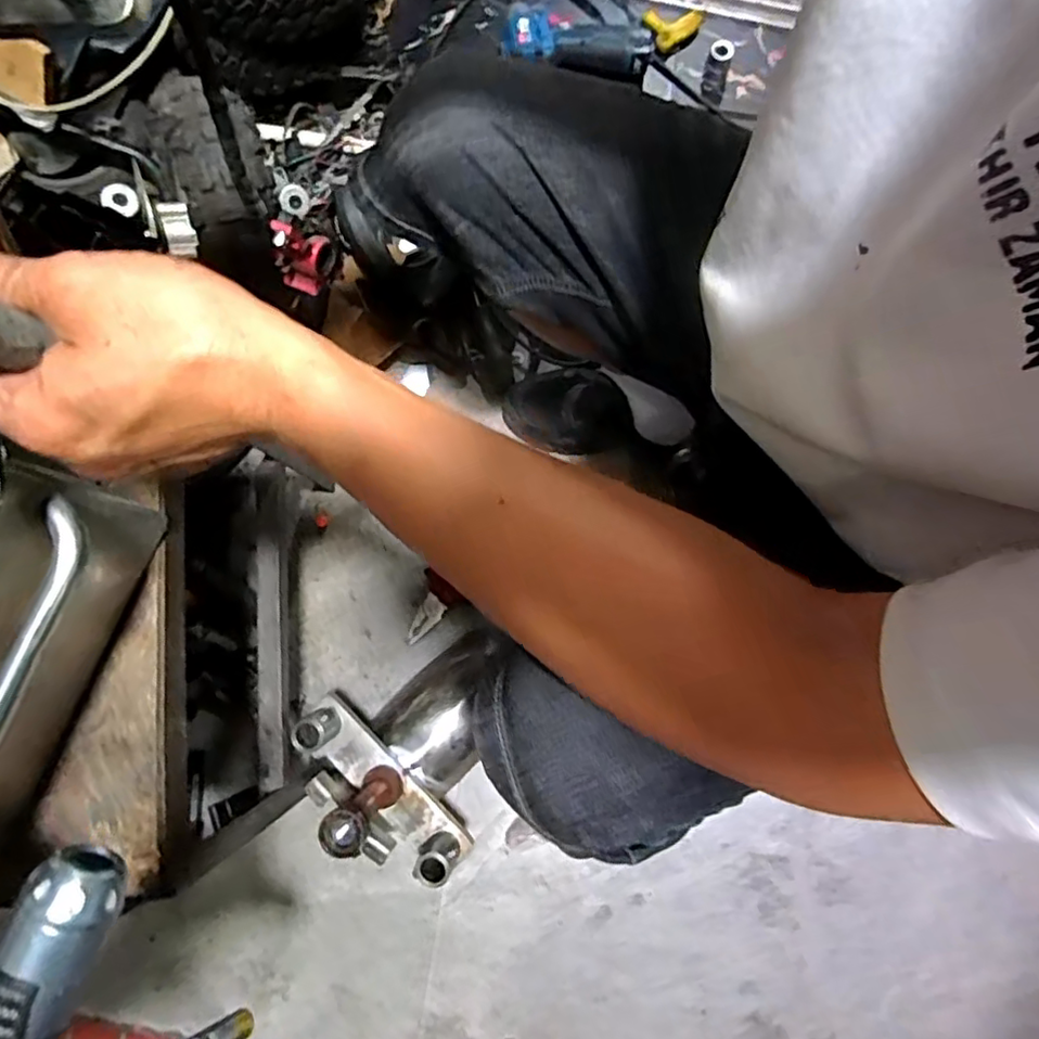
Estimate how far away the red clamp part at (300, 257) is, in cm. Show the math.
Endpoints: (270, 221), (318, 294)
Physical size ≈ 6.5 cm
Size in pixels = √((318 - 270)² + (294 - 221)²) = 87 px
Focal length ≈ 650 px
Depth = focal length × physical size / size in pixels = 650 × 6.5 / 87 = 48.6 cm
